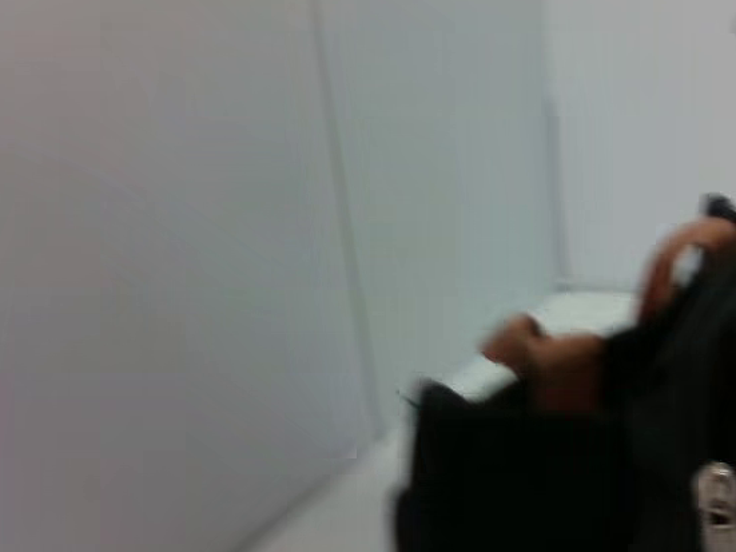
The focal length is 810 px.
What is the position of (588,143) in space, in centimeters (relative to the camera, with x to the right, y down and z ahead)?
(25.2, -15.2, 94.2)

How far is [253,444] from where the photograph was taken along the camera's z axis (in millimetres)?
596

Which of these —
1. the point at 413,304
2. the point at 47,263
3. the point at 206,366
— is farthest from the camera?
the point at 413,304

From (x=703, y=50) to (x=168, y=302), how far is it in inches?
24.32

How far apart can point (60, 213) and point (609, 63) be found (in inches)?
25.62

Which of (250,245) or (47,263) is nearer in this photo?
(47,263)

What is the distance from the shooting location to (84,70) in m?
0.47

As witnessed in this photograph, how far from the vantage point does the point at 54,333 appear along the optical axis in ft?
1.54

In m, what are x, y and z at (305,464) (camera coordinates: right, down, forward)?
(-0.050, 0.149, 0.642)

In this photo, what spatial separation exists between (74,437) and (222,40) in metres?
0.27

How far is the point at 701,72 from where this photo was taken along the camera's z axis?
2.791 feet

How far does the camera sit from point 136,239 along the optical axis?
0.51m

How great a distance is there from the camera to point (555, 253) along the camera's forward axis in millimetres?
957

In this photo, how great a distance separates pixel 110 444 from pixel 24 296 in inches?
4.35

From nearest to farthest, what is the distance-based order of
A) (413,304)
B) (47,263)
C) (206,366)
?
(47,263), (206,366), (413,304)

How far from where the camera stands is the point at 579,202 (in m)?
0.97

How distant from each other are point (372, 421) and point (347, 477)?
0.06m

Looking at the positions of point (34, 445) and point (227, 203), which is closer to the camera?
point (34, 445)

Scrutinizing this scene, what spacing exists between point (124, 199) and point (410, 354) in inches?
12.92

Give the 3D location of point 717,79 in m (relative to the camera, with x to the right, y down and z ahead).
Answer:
(0.356, -0.200, 0.844)

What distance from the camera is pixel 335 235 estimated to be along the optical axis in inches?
25.70

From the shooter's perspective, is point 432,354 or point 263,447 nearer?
point 263,447

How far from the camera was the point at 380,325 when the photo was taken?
702 mm
